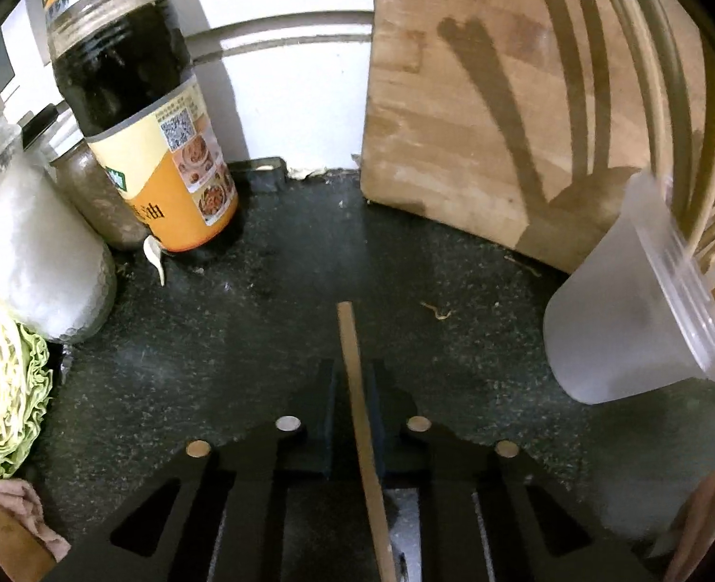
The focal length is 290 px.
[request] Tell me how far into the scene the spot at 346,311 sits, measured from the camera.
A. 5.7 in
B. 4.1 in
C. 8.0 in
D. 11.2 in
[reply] A
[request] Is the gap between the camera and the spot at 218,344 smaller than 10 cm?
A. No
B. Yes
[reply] A
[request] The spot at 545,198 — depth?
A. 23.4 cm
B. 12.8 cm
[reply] B
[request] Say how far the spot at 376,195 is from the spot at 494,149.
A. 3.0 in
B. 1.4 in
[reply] A
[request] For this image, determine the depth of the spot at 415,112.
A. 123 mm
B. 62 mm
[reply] A
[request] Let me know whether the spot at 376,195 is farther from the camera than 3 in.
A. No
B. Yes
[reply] B
